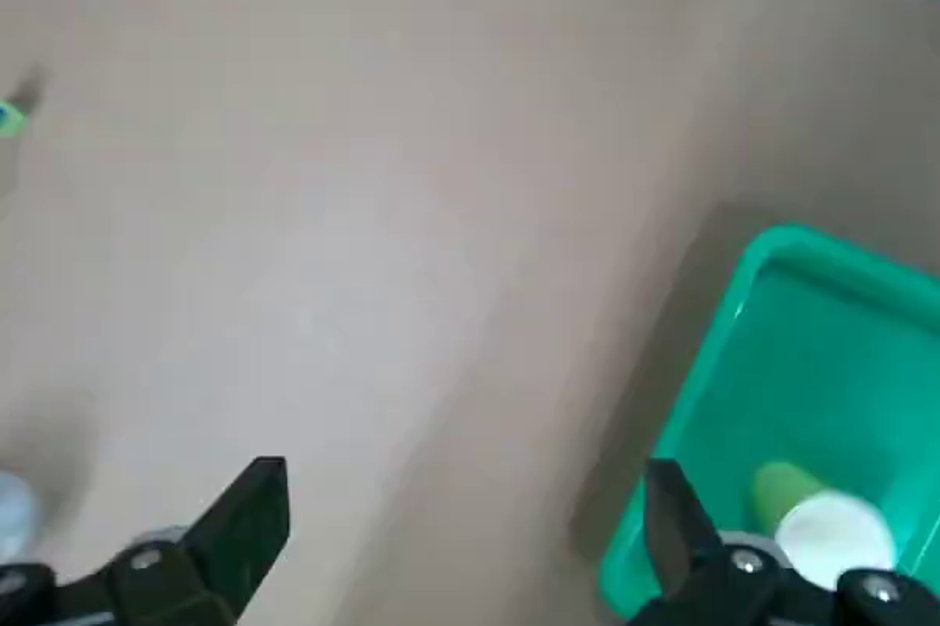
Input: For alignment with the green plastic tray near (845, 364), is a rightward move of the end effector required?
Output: yes
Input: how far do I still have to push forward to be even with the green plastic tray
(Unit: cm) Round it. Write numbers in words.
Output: thirty-two centimetres
